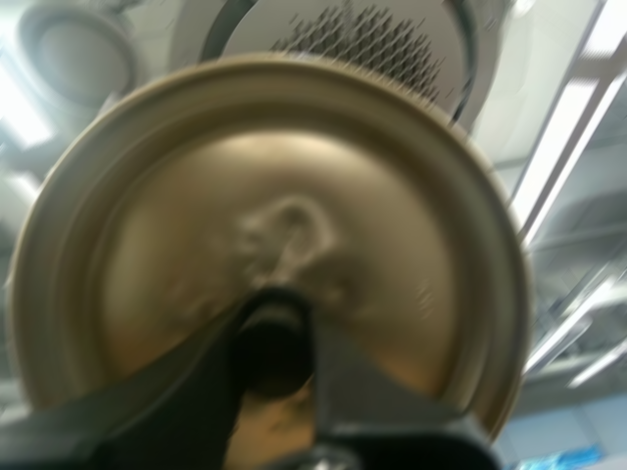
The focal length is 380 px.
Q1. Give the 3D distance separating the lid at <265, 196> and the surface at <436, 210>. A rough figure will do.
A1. 6 cm.

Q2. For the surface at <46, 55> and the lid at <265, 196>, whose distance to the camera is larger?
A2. The surface at <46, 55>.

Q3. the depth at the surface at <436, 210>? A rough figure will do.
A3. 14 cm.

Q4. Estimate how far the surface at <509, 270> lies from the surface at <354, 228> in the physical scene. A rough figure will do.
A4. 6 cm.

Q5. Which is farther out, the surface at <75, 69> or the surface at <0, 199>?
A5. The surface at <0, 199>.

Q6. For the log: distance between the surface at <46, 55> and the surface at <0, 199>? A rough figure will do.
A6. 122 cm.

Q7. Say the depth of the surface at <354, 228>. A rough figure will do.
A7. 13 cm.

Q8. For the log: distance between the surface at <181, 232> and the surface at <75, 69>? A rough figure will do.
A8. 186 cm.

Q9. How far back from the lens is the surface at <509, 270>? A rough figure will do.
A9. 13 cm.

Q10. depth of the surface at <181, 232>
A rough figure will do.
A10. 14 cm.

